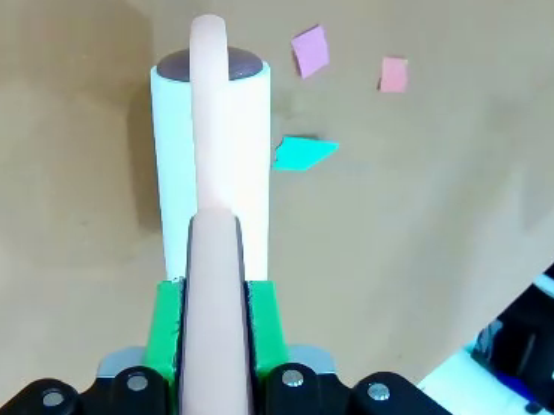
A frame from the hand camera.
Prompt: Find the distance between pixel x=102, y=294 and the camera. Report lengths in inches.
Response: 10.0 in

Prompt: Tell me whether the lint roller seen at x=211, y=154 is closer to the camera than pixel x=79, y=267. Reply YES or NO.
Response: YES

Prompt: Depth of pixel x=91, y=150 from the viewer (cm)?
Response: 22.2 cm

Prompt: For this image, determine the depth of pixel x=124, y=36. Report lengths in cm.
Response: 21.1 cm

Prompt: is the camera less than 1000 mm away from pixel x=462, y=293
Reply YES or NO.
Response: YES

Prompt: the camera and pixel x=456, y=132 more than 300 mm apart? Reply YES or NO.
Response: YES

